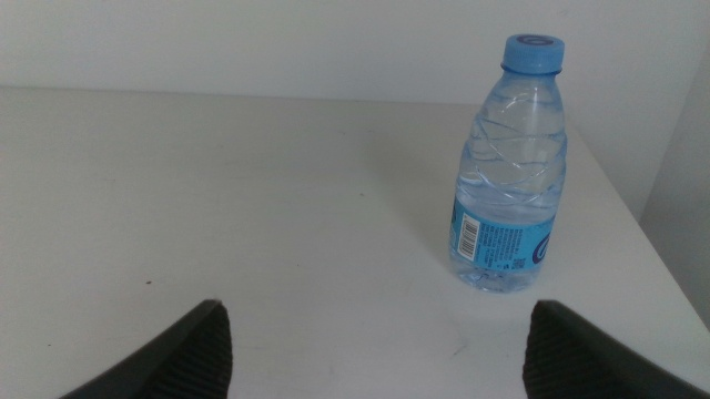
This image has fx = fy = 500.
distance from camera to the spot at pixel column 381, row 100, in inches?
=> 24.9 in
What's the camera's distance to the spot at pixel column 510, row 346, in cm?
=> 30.5 cm
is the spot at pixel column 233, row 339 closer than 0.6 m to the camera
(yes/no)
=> yes
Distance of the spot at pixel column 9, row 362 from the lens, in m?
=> 0.290 m
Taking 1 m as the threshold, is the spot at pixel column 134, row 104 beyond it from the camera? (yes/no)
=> no
